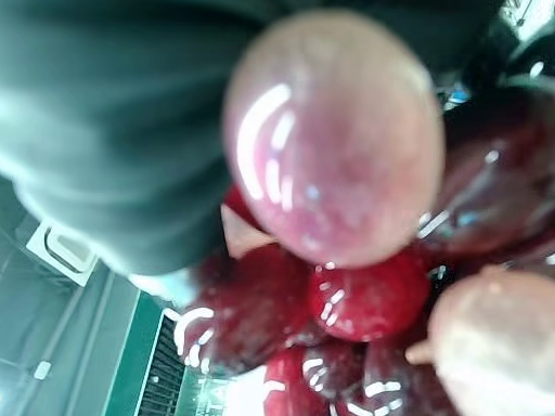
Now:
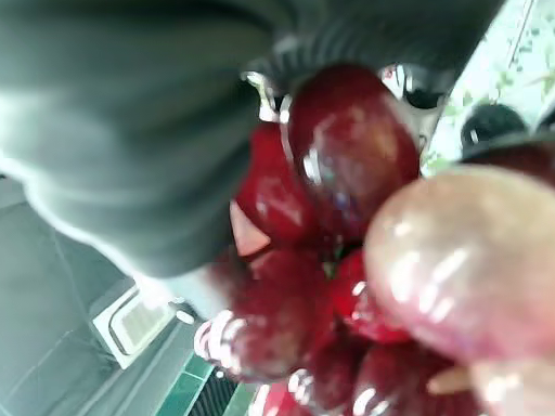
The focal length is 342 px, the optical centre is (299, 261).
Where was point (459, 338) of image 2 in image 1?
moved
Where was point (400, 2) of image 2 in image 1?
moved
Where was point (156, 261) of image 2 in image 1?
moved
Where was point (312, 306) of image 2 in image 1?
moved
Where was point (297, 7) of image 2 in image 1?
on the gripper
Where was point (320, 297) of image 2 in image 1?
moved
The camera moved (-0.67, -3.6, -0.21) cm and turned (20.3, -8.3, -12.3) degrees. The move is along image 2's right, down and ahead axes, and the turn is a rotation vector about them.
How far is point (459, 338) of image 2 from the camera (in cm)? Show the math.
Match in image 1: it moved, so can't triangulate
Depth by eye ≈ 6.7 cm
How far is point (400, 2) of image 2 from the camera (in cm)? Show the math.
Match in image 1: it moved, so can't triangulate
Depth by eye ≈ 8.1 cm
